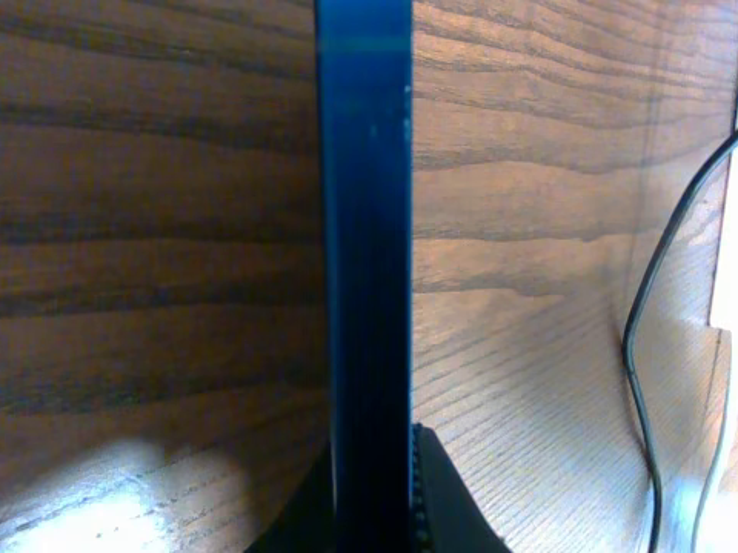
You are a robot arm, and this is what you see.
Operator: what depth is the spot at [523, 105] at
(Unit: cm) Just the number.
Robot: 15.1
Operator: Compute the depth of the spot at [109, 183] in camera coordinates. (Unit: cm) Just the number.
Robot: 8.1
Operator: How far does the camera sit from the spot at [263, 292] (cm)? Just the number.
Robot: 10.3
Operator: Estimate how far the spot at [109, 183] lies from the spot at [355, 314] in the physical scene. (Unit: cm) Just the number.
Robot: 5.6
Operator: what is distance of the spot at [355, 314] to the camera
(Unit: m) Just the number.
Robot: 0.047
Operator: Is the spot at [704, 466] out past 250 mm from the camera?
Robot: yes
